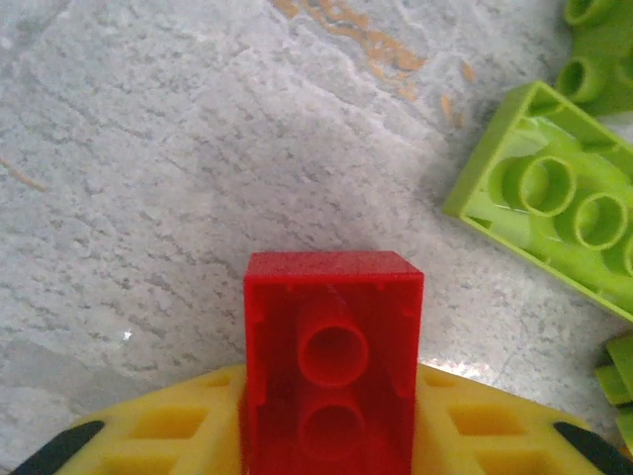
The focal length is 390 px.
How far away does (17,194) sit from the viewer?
0.079 meters

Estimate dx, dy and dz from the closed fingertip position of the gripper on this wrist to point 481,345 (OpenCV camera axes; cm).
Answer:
(4.0, -0.7, 0.8)

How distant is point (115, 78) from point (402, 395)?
8.5cm

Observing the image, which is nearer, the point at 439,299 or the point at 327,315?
the point at 327,315

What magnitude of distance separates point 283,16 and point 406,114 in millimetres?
34

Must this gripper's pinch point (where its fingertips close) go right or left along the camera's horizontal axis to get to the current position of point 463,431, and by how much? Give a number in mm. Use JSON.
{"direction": "right", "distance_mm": 24}

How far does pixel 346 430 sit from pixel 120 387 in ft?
0.177

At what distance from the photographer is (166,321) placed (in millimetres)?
88

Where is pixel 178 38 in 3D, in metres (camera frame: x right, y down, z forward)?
(-0.029, -0.041, 0.079)

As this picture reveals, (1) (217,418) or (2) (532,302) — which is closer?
(1) (217,418)

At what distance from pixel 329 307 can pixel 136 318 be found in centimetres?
4.6

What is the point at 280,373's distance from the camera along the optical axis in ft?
0.257

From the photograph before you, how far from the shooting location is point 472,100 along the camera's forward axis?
3.52 inches

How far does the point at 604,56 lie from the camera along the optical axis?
0.078 meters

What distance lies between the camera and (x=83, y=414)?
8.9 cm

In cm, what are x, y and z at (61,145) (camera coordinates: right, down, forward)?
(-5.3, -1.9, 7.9)

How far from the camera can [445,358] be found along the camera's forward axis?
0.100 m

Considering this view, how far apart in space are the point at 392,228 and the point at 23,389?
9.1 centimetres

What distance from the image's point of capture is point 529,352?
10.3 centimetres

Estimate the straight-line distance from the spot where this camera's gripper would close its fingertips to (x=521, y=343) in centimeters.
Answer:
5.3

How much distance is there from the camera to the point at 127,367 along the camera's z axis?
0.089 meters

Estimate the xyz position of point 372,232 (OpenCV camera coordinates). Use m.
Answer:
(0.012, -0.001, 0.091)

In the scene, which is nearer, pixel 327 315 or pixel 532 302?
pixel 327 315

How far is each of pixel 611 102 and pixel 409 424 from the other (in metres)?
0.077
